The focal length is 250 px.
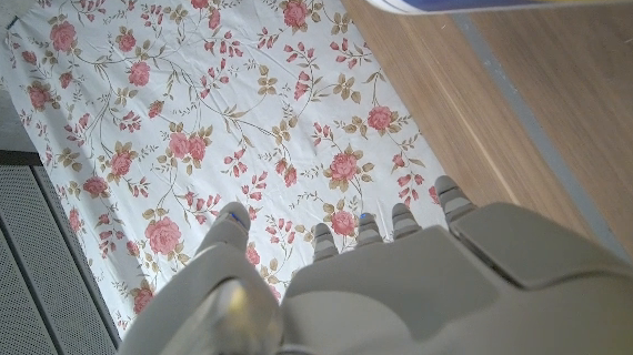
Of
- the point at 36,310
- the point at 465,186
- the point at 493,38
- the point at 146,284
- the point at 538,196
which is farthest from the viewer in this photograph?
the point at 36,310

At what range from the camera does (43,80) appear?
658mm

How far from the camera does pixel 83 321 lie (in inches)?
42.23

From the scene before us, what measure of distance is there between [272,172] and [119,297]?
0.473m

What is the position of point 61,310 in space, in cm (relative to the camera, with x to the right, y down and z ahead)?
(-111.4, 53.2, 103.5)

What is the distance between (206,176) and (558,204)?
0.596 metres

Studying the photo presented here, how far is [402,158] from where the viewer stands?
51.1cm

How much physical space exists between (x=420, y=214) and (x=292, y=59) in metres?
0.411

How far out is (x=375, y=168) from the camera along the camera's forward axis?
1.699 ft

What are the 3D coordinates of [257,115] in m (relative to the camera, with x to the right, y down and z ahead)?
(-0.137, -0.129, 0.561)

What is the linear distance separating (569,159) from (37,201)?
75.03 inches

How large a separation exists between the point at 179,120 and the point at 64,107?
35.1 centimetres

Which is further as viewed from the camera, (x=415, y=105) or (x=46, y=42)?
(x=46, y=42)

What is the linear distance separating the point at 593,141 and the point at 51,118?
3.414ft

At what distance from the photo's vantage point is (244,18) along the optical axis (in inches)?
22.62

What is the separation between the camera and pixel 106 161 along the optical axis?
0.606m

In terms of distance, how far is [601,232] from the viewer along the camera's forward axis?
0.229 m

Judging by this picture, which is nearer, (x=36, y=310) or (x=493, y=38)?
(x=493, y=38)

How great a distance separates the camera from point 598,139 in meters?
0.187

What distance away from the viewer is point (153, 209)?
580 millimetres

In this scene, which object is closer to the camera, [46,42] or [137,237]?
[137,237]

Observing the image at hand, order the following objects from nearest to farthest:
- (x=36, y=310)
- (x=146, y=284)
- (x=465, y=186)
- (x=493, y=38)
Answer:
(x=493, y=38), (x=465, y=186), (x=146, y=284), (x=36, y=310)

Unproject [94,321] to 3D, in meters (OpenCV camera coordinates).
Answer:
(-1.028, 0.612, 1.103)
